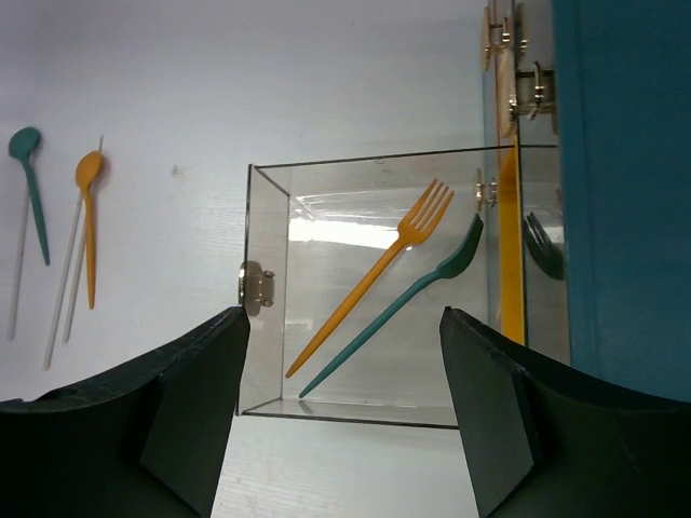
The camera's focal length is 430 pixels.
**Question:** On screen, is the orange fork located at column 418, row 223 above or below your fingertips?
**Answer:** Above

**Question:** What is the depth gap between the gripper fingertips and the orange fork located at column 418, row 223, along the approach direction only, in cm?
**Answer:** 13.6 centimeters

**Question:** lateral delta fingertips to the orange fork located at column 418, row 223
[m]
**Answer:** Right 0.054 meters

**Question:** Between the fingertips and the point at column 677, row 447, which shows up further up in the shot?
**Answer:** The fingertips

